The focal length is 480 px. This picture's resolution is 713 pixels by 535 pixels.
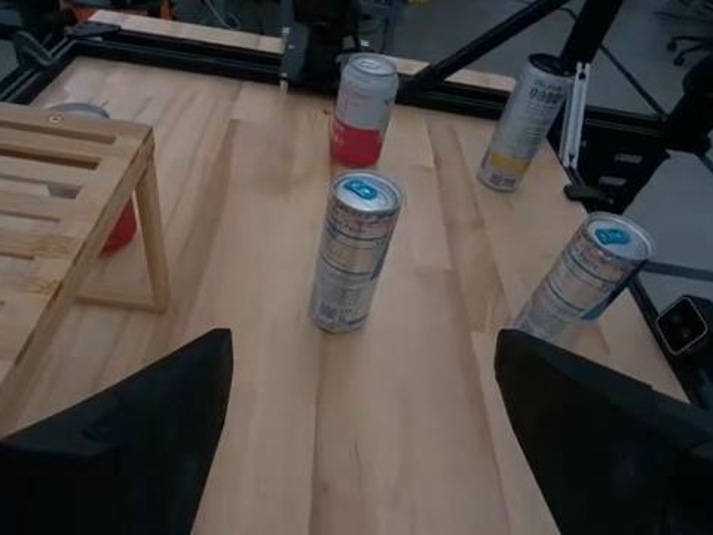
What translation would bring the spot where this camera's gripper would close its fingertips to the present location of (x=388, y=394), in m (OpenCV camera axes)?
(0.022, 0.083, 0.280)

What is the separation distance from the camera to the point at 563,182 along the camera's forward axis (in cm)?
69.1

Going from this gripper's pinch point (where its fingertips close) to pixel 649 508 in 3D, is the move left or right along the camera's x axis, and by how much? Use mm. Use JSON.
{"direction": "right", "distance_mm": 36}

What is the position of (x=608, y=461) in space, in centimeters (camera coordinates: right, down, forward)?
(3.8, 2.9, 7.4)

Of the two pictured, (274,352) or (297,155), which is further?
(297,155)

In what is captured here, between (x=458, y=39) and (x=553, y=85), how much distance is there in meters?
3.280

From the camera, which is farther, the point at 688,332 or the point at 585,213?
the point at 585,213

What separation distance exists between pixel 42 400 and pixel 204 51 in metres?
0.607

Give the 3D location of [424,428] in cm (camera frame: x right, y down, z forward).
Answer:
(5.2, 12.5, 37.5)

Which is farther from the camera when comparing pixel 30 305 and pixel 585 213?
pixel 585 213

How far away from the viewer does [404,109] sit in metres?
0.761

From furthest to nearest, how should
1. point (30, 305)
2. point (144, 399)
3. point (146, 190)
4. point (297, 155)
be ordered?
1. point (297, 155)
2. point (146, 190)
3. point (30, 305)
4. point (144, 399)

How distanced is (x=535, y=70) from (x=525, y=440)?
531 mm

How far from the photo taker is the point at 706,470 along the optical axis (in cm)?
5.8

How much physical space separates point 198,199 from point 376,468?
334 millimetres

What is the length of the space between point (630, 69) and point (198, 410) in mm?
4435

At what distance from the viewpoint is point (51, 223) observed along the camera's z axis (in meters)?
0.227

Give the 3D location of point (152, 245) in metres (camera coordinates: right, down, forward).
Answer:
(-0.153, -0.016, 0.350)

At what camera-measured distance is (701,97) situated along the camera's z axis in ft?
2.545

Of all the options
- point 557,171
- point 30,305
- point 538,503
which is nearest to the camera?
point 30,305

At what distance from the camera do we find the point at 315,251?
0.493 m

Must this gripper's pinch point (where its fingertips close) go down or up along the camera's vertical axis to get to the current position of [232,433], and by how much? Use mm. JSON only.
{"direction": "down", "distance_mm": 100}

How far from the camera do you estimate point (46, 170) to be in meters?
0.248

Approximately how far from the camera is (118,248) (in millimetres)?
441

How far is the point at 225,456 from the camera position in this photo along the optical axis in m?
0.328

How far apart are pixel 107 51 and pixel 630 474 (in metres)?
0.833

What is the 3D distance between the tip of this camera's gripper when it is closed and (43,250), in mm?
180
